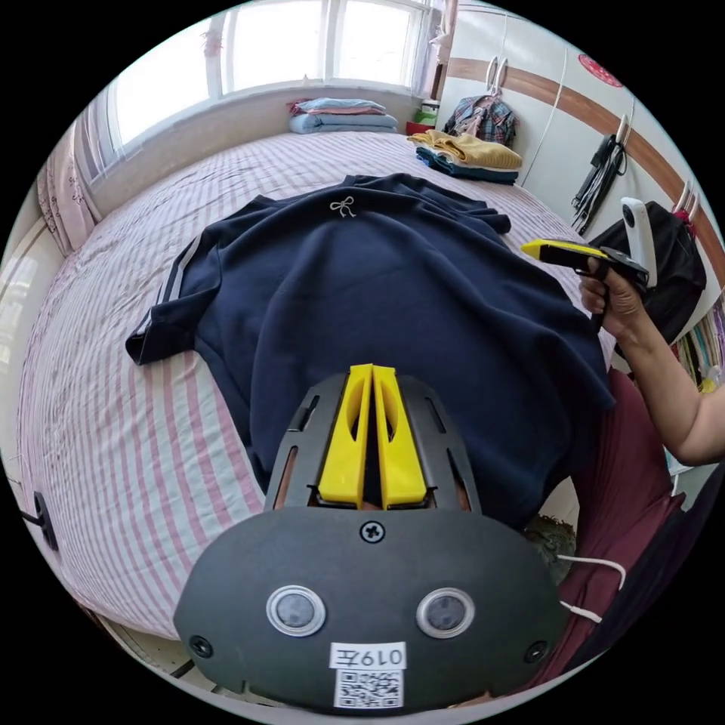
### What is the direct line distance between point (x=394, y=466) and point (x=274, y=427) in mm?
102 millimetres

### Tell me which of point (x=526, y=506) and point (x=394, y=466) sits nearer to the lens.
Point (x=394, y=466)

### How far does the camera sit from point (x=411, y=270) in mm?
220 millimetres

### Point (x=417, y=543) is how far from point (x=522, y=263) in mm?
324 millimetres

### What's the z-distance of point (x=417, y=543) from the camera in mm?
43 millimetres

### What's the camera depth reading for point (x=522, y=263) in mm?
221 millimetres

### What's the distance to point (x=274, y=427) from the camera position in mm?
139 millimetres

